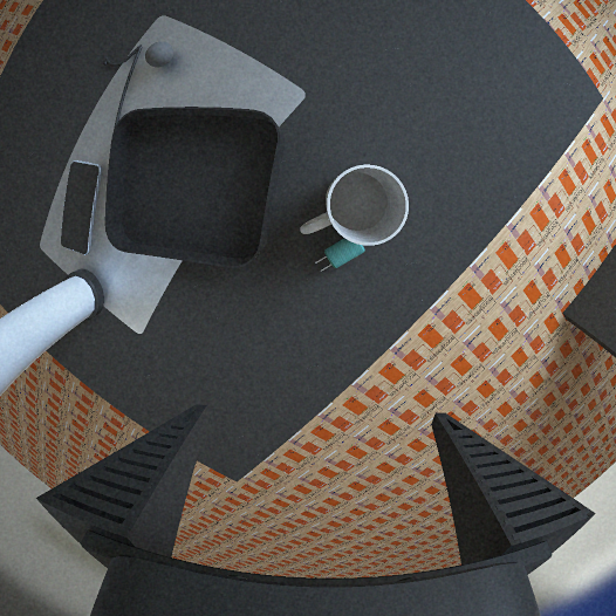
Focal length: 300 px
Would a 5 inches advance of the TCP along its approach vector fall short of the plug? Yes or no? Yes.
Quick one: lateral offset from the jaws to the mug? Maybe 2.1 inches to the right.
For alignment with the tray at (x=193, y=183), what lateral step should the arm take? Maybe 6.8 inches to the left.
Say the move that gets the fingers lined up with the plug. I'd say 1.0 inches to the right and 0.1 inches up.
In this wrist-cam shot, is pixel (x=395, y=321) on the left or the right side of the fingers? From what I can see, right.
Tell me the sideways distance I'd have to cover to line up with pixel (x=294, y=383). Something like 1.6 inches to the left.
Estimate the camera's range to the mug. That's 14.5 inches.
